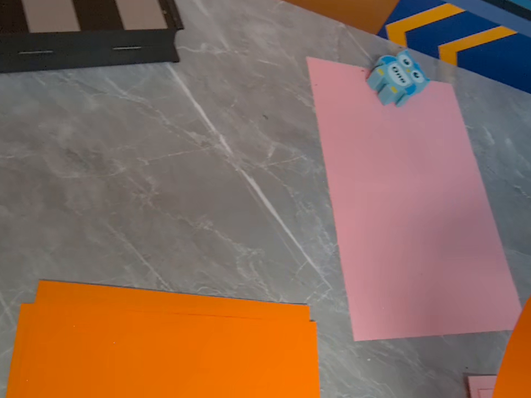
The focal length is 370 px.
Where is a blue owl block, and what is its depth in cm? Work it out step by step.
Position in the image: (397, 77)
Edge pixels: (380, 58), (409, 96)
Apparent size = √((409 - 380)² + (96 - 58)²) = 48 px
True size ≈ 5.3 cm
Distance from the camera = focal length · true size / apparent size = 370 · 5.3 / 48 = 40.9 cm
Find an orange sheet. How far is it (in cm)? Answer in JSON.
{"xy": [181, 393], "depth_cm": 26.7}
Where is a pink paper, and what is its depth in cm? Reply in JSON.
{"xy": [422, 256], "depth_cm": 37.5}
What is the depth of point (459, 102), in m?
0.475
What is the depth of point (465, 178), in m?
0.432
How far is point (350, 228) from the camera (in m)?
0.358
